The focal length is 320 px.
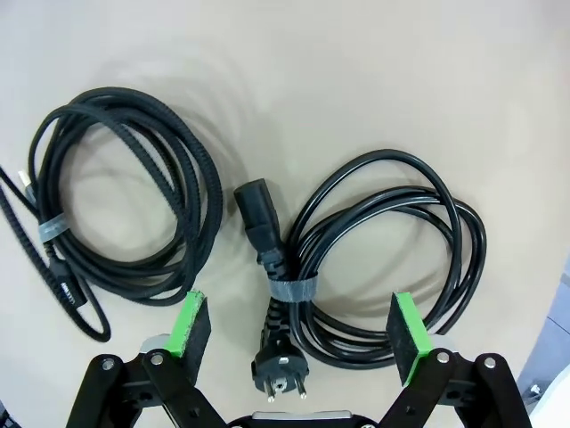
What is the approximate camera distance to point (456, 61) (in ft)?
0.543

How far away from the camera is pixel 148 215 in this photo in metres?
0.181

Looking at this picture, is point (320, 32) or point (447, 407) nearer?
point (320, 32)

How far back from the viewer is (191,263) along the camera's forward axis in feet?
0.510

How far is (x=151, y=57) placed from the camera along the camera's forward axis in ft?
0.510

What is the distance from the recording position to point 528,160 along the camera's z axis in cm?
18.7

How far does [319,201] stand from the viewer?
0.180 metres

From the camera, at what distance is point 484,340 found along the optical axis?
231 millimetres

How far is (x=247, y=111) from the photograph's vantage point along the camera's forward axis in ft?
0.554

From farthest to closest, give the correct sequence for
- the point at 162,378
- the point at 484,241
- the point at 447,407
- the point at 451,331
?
the point at 447,407, the point at 451,331, the point at 484,241, the point at 162,378

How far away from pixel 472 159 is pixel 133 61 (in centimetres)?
21.5

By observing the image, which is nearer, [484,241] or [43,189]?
[43,189]

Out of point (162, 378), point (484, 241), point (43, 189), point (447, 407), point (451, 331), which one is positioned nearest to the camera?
point (162, 378)

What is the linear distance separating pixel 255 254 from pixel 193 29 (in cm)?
13.5

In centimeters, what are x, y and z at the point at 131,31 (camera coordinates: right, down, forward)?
(-8.9, -10.8, 15.0)

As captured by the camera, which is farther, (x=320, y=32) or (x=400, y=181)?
(x=400, y=181)

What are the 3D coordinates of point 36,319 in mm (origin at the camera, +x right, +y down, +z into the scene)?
(-201, 80, 199)

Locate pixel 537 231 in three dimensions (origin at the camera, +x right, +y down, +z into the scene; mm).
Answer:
(199, 8, 204)

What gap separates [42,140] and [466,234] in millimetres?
287

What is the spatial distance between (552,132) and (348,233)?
0.182 m

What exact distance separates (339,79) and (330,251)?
101 mm

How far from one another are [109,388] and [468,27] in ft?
0.837

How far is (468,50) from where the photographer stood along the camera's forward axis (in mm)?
163
